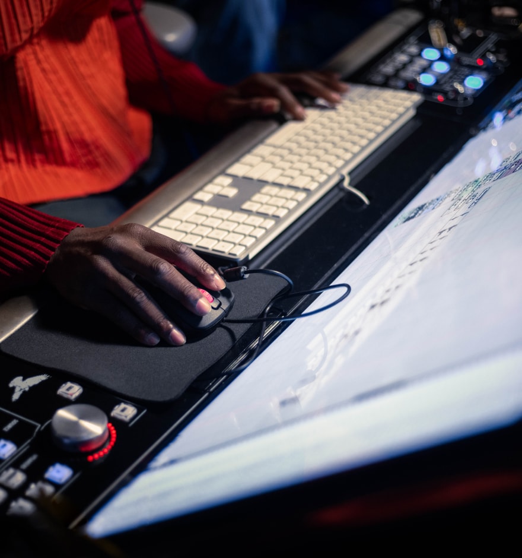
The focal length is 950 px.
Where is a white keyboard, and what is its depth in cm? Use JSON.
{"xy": [287, 175], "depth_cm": 117.7}
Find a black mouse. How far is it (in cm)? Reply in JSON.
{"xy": [188, 316], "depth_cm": 96.0}
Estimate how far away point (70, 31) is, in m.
1.318
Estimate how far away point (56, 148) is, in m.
1.308
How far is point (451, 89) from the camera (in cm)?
139.4
